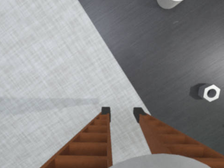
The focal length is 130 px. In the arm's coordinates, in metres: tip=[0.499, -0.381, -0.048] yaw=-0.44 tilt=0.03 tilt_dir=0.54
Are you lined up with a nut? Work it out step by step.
Nut: pixel (212, 93)
Where the gripper would land: (118, 100)
Gap right in the picture ≈ 0.124 m
Gap up in the picture ≈ 0.012 m
Picture right, in the arm's axes = (cos(yaw), sin(yaw)) = (cos(-0.44), sin(-0.44)) = (0.905, -0.426)
Picture up, in the arm's axes = (-sin(yaw), cos(yaw)) = (0.426, 0.905)
Move = gap right * picture right + gap up * picture up = 0.124 * (0.905, -0.426) + 0.012 * (0.426, 0.905) = (0.117, -0.042) m
Target = tip + move = (0.499, -0.381) + (0.117, -0.042) = (0.616, -0.423) m
Length of the move = sqrt(0.117^2 + (-0.042)^2) = 0.124 m
Lined up (within 0.02 m)? 0.124 >= 0.02, so no
